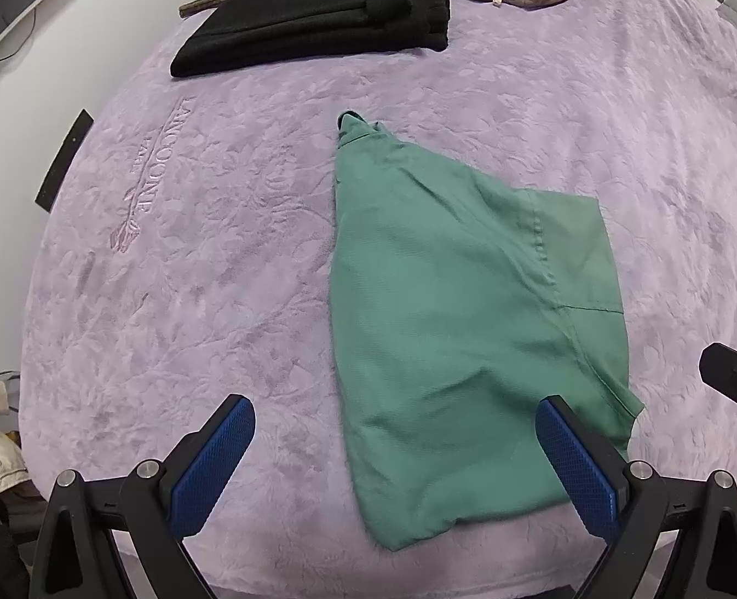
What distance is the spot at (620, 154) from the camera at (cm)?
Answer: 33.7 centimeters
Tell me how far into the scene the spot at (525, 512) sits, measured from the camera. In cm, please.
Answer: 21.3 centimeters
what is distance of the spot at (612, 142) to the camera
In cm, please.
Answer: 34.3 centimeters
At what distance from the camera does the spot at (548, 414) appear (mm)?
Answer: 93 millimeters
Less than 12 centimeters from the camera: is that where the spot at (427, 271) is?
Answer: no
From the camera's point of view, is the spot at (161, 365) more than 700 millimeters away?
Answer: no
